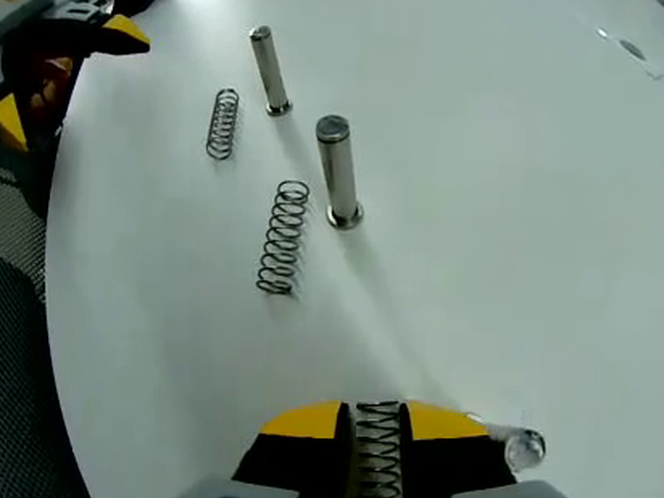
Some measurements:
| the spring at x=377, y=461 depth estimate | 11.0 centimetres |
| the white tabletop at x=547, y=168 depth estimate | 15.9 centimetres |
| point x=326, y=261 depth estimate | 15.0 centimetres |
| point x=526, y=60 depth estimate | 20.7 centimetres |
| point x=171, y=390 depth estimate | 13.2 centimetres |
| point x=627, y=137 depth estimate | 16.5 centimetres |
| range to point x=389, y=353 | 12.9 centimetres |
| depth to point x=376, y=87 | 19.9 centimetres |
